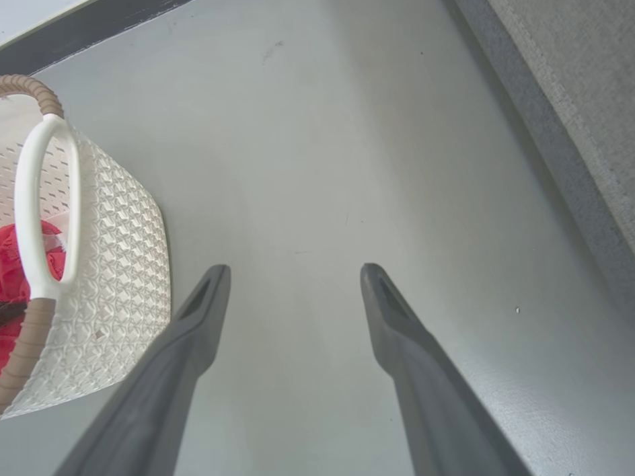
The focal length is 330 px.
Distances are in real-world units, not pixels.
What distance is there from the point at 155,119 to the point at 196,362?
39.0cm

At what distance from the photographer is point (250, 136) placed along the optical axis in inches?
13.94

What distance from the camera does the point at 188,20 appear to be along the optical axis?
0.428 metres

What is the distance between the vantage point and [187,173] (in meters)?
0.357

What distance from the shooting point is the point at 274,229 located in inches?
12.42

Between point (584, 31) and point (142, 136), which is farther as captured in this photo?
point (142, 136)

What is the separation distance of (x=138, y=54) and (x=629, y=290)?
1.760 feet

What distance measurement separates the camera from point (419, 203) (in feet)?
0.964

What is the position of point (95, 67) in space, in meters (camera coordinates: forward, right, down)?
(0.445, -0.297, -0.229)

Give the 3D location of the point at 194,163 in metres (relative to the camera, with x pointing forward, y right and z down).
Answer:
(0.359, -0.132, -0.080)

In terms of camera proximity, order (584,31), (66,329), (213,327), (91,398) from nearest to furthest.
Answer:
1. (213,327)
2. (584,31)
3. (66,329)
4. (91,398)

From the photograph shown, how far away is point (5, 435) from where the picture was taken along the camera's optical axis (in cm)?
31.0

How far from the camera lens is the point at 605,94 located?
138 millimetres

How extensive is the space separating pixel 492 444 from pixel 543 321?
0.238m

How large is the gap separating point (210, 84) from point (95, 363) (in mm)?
318

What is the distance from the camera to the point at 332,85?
1.152 ft

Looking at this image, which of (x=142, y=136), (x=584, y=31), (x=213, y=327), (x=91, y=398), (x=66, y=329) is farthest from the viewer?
(x=142, y=136)

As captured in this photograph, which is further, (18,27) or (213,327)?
(18,27)

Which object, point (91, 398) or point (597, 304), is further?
point (91, 398)

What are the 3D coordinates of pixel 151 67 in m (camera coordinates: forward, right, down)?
(0.418, -0.206, -0.212)

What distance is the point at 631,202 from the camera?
13.7 cm

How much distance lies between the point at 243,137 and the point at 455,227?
0.750ft

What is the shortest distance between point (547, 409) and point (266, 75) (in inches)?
15.71
